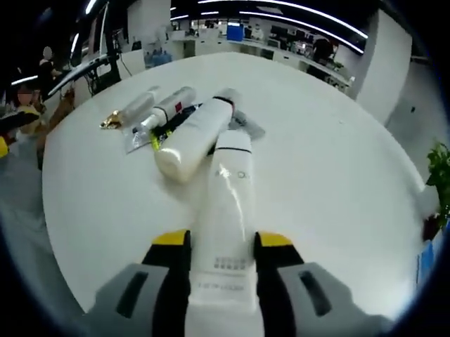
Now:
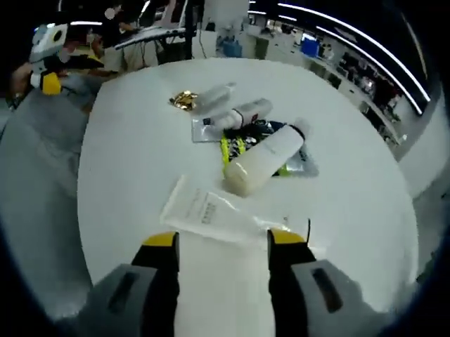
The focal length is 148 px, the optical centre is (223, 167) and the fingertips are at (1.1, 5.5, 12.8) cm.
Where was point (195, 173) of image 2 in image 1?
[135, 181]
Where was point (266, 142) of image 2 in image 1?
[188, 121]
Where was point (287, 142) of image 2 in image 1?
[212, 113]
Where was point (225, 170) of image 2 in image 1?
[158, 164]
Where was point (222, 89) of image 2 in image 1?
[144, 96]
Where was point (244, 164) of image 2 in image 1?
[170, 148]
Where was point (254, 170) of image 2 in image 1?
[182, 150]
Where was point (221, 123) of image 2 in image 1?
[146, 124]
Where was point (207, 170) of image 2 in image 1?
[146, 174]
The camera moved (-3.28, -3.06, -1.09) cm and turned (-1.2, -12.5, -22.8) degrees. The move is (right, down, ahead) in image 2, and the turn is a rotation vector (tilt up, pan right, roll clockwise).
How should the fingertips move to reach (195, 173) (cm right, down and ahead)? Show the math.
In image 1: (135, 181)
Lens distortion: too large to triangulate
Estimated depth ≈ 18.3 cm
Right of the camera = (x − centre x) × depth / focal length = (195 − 223) × 18.3 / 148 = -3.5 cm
Down from the camera = (y − centre y) × depth / focal length = (173 − 167) × 18.3 / 148 = 0.7 cm
Offset = (right, down, depth) − fingertips = (-3.5, 0.7, 18.3) − (1.1, 5.5, 12.8) = (-4.6, -4.8, 5.5) cm
Between the fingers? no
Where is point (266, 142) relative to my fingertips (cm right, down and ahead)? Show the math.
In image 1: (188, 121)
Lens distortion: too large to triangulate
Estimated depth ≈ 17.3 cm
Right of the camera ≈ 5.2 cm
Down from the camera ≈ -3.0 cm
Offset = (right, down, depth) − fingertips = (5.2, -3.0, 17.3) − (1.1, 5.5, 12.8) = (4.1, -8.5, 4.5) cm
Between the fingers? no
